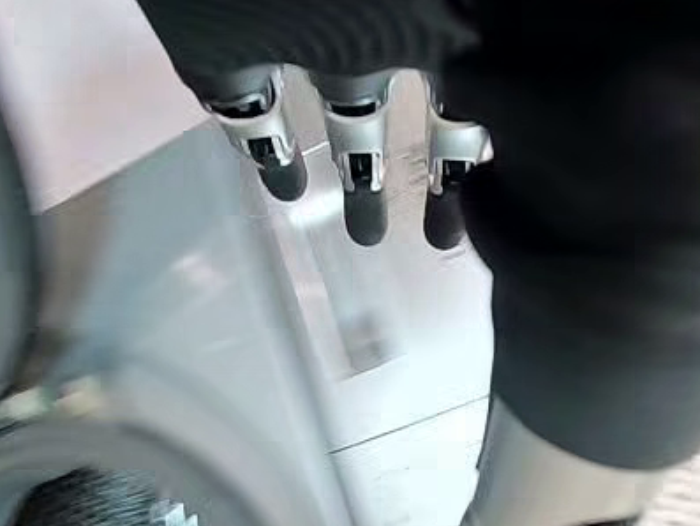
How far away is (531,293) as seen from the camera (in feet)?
0.21

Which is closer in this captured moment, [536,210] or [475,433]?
[536,210]

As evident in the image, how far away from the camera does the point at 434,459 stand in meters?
0.27

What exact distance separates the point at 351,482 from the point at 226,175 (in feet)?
0.60

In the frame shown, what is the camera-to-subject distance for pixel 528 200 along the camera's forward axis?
0.06m

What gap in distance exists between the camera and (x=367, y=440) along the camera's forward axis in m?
0.28

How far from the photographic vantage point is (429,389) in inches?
10.95

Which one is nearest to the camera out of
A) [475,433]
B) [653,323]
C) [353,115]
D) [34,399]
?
[653,323]

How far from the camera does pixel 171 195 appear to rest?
0.34 m

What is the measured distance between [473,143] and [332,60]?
58 mm

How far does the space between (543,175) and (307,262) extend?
0.821 ft

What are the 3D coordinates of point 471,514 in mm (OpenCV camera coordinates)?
(23, 49, 100)

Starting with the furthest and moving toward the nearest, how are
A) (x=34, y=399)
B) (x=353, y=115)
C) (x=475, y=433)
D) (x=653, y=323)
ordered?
(x=34, y=399)
(x=475, y=433)
(x=353, y=115)
(x=653, y=323)

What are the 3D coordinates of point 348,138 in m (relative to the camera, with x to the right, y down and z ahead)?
(0.000, -0.037, 0.172)

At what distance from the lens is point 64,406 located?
1.124 feet

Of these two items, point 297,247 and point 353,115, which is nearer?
point 353,115

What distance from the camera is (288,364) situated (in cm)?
30.2

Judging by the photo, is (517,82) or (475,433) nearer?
(517,82)

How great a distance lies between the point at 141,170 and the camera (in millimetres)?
344

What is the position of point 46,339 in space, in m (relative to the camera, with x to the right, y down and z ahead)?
(-0.178, 0.047, 0.350)

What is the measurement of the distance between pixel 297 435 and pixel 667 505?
209 millimetres

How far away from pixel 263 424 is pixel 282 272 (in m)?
0.08
